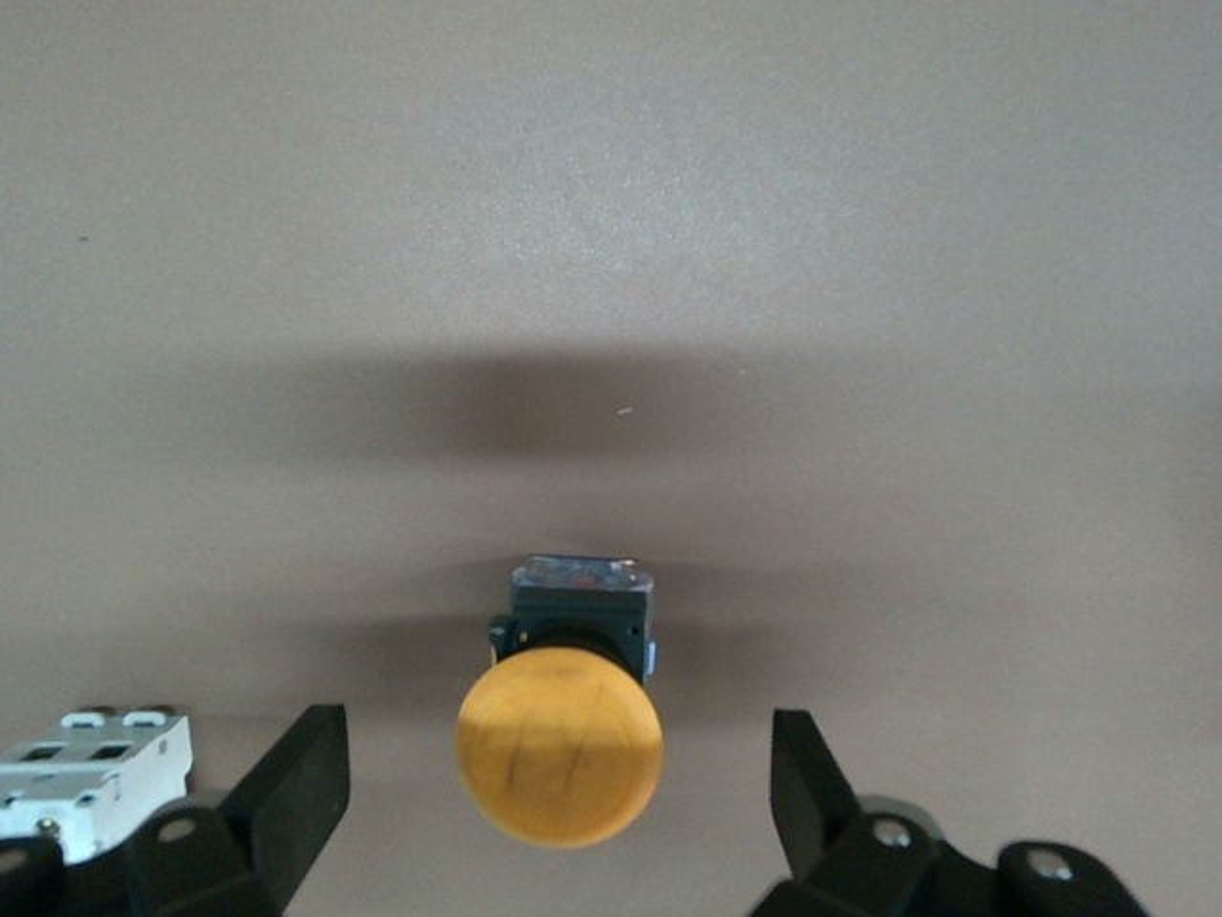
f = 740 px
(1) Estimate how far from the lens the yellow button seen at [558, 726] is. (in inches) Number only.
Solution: 5.2
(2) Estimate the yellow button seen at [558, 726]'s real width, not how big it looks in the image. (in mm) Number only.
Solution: 38
